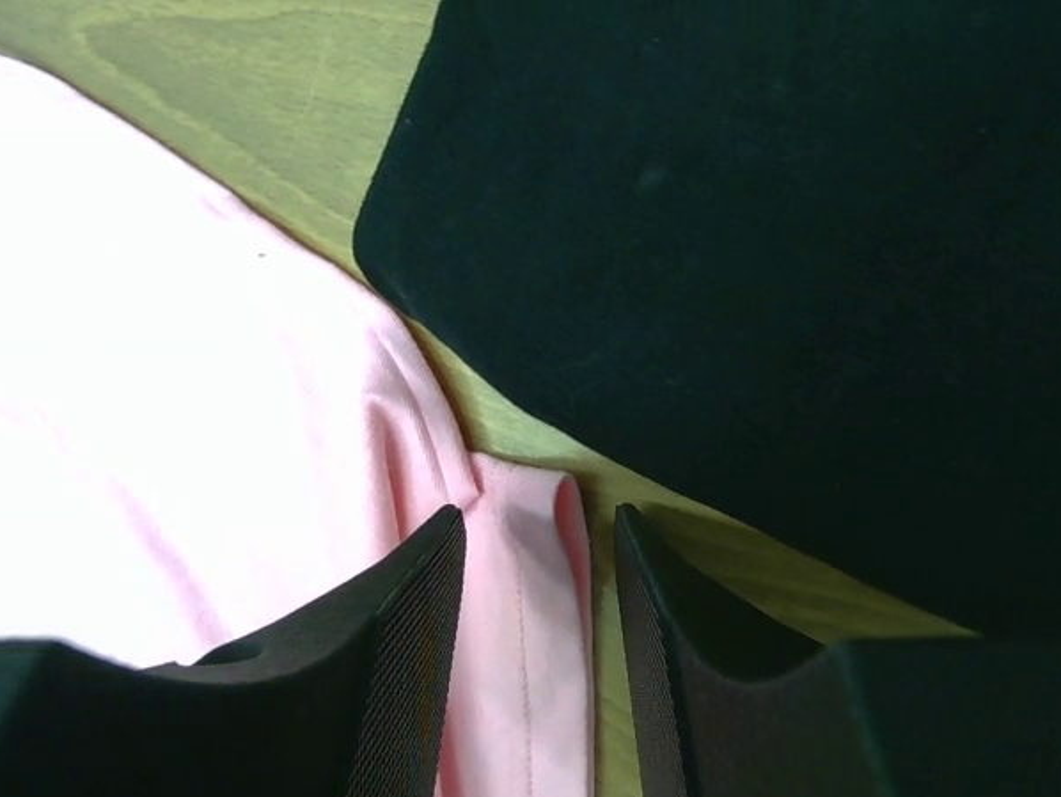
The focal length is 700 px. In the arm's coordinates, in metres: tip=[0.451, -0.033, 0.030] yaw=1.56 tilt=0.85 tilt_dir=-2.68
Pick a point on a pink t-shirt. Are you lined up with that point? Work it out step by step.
Pink t-shirt: at (226, 430)
Spot straight below the gripper: (565, 508)
Error right in the image ≈ -0.119 m
Error up in the image ≈ 0.011 m
Image right, in the arm's axes = (cos(yaw), sin(yaw)) = (cos(1.56), sin(1.56)) = (0.011, 1.000)
Image up, in the arm's axes = (-sin(yaw), cos(yaw)) = (-1.000, 0.011)
Move = error right × image right + error up × image up = -0.119 × (0.011, 1.000) + 0.011 × (-1.000, 0.011) = (-0.012, -0.119) m
New position = tip + move = (0.451, -0.033) + (-0.012, -0.119) = (0.439, -0.152) m
Distance to move = √((-0.012)² + (-0.119)²) = 0.120 m
Lined up (within 0.02 m)? 0.120 ≥ 0.02, so no
